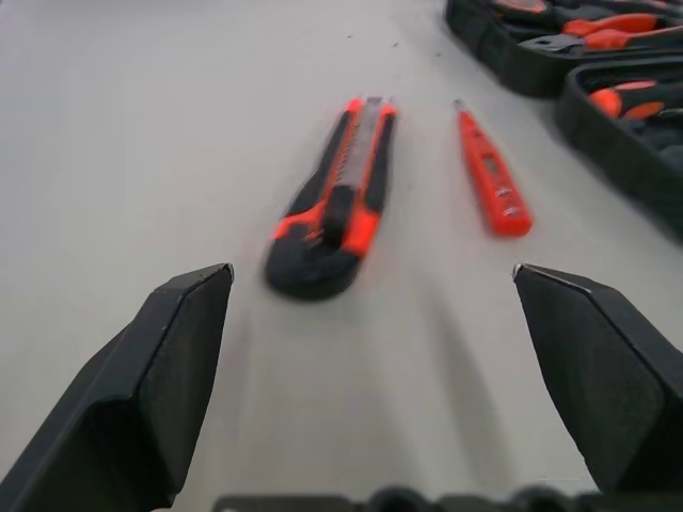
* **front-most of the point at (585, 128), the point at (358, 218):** the point at (358, 218)
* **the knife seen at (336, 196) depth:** 16.5 centimeters
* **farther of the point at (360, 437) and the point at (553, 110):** the point at (553, 110)
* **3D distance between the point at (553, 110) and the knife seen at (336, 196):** 17.6 centimeters
